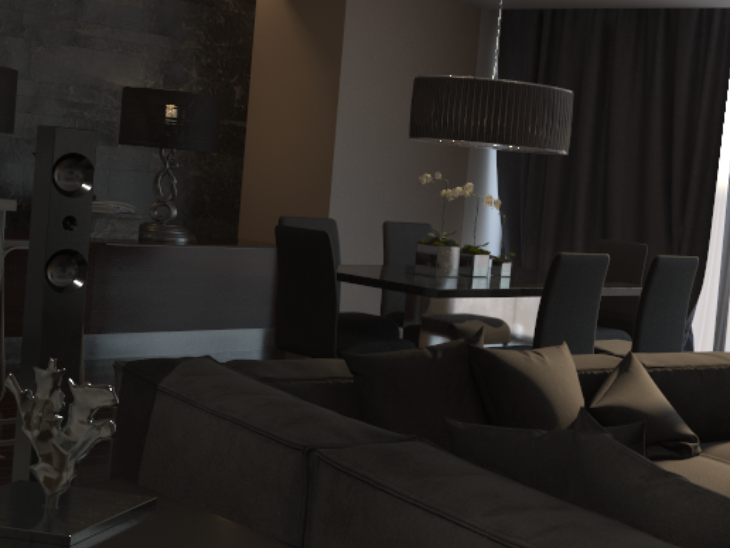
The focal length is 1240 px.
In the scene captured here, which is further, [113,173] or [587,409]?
[113,173]

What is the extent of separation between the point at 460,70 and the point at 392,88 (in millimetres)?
713

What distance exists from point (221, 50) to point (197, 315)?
1916mm

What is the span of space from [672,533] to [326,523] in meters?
0.69

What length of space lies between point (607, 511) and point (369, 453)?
0.49 m

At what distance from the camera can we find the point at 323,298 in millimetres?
5508

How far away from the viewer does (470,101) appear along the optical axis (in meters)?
5.85

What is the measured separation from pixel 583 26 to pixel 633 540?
7.36 metres

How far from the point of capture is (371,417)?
3.47 meters

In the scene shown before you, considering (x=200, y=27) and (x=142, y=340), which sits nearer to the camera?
(x=142, y=340)

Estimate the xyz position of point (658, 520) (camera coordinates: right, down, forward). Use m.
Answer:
(0.50, 0.43, 2.12)

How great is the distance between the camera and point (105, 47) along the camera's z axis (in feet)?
27.3

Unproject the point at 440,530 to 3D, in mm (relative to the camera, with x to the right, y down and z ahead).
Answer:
(129, 437, 2159)

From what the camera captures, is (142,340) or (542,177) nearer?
(142,340)

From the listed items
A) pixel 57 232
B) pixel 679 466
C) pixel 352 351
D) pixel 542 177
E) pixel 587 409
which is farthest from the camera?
pixel 542 177

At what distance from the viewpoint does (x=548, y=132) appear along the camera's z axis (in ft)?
19.4

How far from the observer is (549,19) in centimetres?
899

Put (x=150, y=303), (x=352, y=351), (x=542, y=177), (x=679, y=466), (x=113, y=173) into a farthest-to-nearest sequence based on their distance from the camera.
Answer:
1. (x=542, y=177)
2. (x=113, y=173)
3. (x=150, y=303)
4. (x=352, y=351)
5. (x=679, y=466)

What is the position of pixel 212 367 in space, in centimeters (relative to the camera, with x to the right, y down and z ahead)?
(-38, 24, 332)

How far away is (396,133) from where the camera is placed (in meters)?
8.70

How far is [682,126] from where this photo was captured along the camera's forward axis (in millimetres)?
8239

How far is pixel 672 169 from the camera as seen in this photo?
830 centimetres

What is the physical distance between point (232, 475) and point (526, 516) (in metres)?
0.90
